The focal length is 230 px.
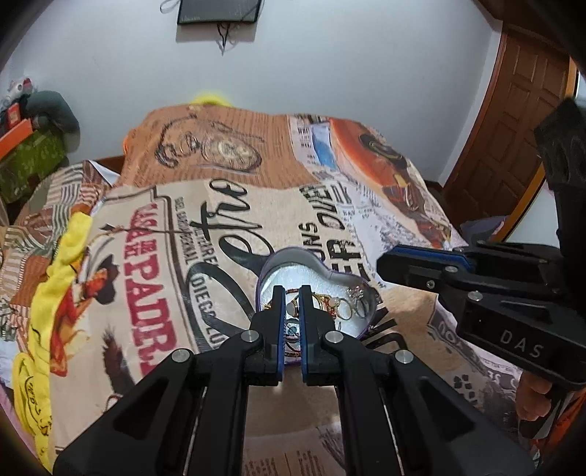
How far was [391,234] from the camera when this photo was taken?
0.910 ft

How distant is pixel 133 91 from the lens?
79.5cm

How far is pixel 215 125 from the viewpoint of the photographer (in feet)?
1.535

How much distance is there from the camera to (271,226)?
0.839 ft

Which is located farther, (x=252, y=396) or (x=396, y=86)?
(x=396, y=86)

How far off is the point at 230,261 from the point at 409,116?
1.692 m

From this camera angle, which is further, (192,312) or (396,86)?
(396,86)

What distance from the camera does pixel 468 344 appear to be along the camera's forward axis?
173 millimetres

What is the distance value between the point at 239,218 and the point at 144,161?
23.6cm

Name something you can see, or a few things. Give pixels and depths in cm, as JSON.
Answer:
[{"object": "printed bedspread", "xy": [154, 293], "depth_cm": 16.7}]

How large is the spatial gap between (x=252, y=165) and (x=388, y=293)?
0.339 m

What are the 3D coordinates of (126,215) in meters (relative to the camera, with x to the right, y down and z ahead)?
(-0.231, -0.029, 0.247)

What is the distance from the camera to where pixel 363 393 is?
5.1 centimetres

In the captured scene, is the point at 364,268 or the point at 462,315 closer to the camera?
the point at 462,315

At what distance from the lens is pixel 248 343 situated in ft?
0.244

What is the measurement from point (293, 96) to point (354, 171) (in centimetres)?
86.0

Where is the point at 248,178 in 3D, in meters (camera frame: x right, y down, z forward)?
(-0.077, -0.097, 0.369)

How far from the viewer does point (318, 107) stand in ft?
3.889
